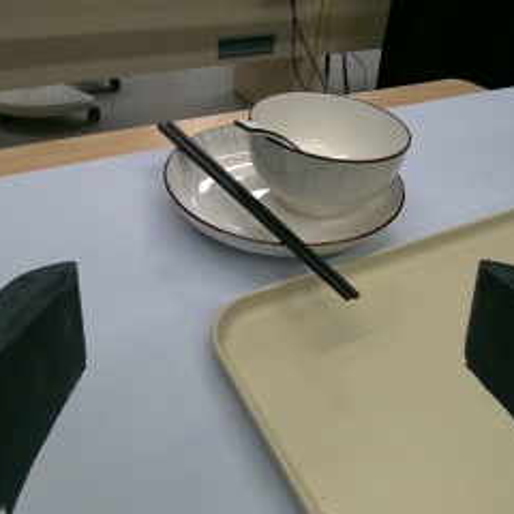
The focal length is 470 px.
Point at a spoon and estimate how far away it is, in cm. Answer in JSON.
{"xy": [247, 125], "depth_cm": 27.8}
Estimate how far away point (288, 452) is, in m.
0.212
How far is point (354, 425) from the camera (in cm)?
22.5
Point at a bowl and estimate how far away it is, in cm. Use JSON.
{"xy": [326, 176], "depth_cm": 29.6}
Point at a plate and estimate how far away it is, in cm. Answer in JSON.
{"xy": [213, 204], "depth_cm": 35.8}
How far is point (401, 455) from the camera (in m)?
0.214
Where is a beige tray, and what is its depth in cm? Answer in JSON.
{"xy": [392, 437], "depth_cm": 22.1}
